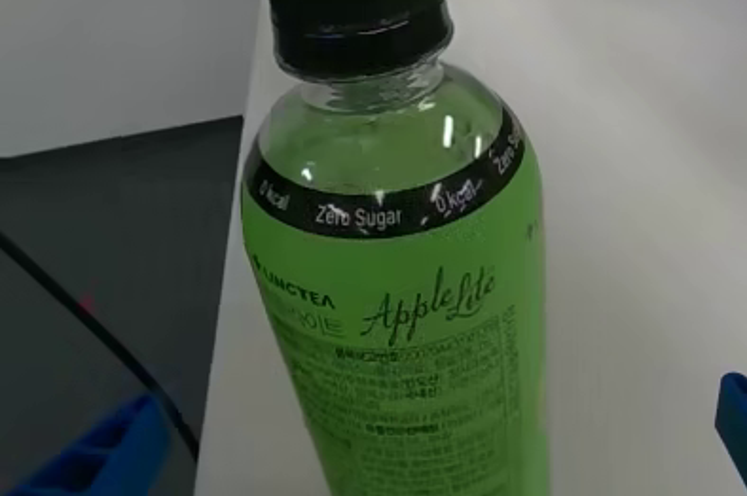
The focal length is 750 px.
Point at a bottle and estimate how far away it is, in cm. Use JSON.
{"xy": [402, 296], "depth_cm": 13.2}
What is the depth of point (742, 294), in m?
0.325
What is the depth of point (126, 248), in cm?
154.8
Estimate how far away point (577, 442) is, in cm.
27.0
